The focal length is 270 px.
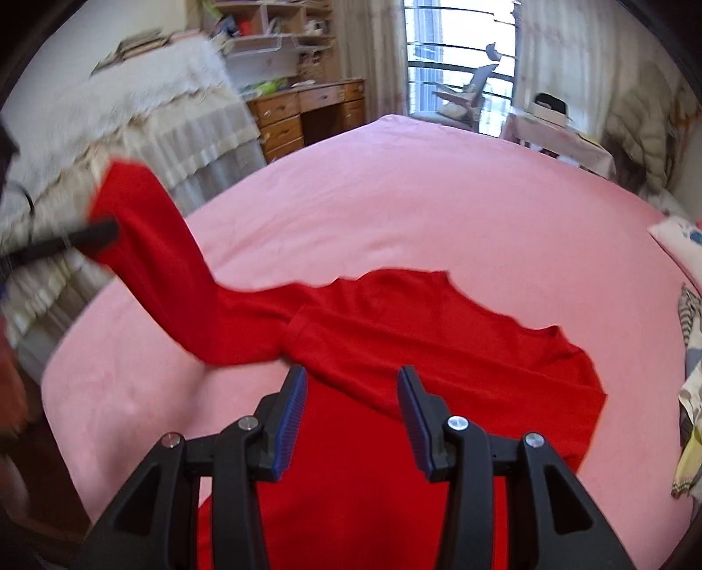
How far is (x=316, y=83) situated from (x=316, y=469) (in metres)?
2.427

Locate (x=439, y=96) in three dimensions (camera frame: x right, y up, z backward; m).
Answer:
(0.529, 1.244, -1.221)

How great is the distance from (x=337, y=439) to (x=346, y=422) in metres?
0.021

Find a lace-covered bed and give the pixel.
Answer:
[153,114]

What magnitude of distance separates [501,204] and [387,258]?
340 millimetres

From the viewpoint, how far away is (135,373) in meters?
0.288

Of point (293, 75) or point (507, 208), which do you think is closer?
point (507, 208)

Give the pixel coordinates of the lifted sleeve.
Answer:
[148,245]

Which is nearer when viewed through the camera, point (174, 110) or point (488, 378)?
point (488, 378)

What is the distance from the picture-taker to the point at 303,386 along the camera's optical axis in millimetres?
113

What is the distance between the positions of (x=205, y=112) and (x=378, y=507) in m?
1.344

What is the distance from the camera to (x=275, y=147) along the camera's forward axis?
53.07 inches

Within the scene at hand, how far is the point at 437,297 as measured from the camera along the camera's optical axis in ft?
1.172

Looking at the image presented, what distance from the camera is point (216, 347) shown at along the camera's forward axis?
31.7 centimetres

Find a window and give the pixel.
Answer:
(456, 57)

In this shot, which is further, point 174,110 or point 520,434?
point 174,110

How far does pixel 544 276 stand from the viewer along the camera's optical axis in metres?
0.380

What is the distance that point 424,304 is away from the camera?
1.157 ft

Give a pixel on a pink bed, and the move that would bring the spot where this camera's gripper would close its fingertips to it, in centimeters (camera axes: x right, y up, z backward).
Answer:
(438, 197), offset (19.0, 26.7, -41.5)

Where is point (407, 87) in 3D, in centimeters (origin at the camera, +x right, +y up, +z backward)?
(46.0, 179.3, -169.9)

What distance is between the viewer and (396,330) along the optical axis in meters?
0.329

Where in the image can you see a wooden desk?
[311,114]
